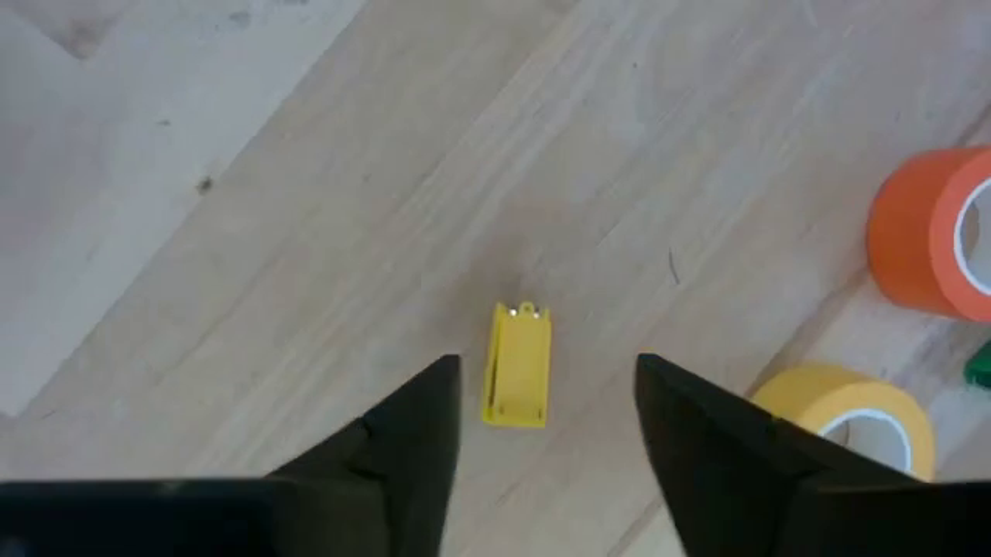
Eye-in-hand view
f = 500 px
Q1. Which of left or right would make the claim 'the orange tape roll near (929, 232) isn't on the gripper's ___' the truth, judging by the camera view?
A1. left

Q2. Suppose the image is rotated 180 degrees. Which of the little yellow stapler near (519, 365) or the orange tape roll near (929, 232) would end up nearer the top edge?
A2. the little yellow stapler

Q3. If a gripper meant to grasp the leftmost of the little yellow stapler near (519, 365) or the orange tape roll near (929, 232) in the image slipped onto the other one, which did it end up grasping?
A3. the orange tape roll

